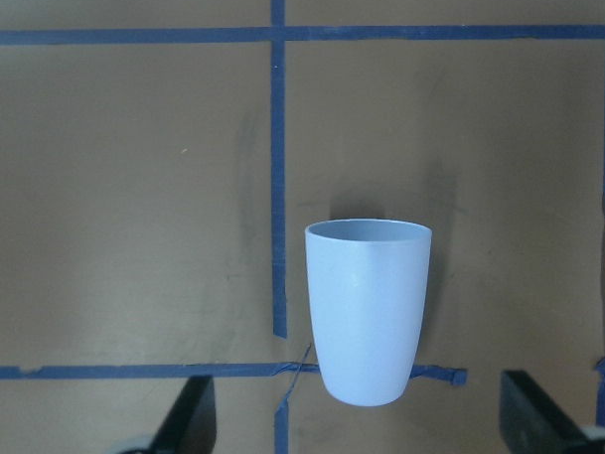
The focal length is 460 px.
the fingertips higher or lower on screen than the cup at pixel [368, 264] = Lower.
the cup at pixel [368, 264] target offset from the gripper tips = Right by 1 centimetre / up by 2 centimetres / forward by 10 centimetres.
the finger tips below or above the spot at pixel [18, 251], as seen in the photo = Below.
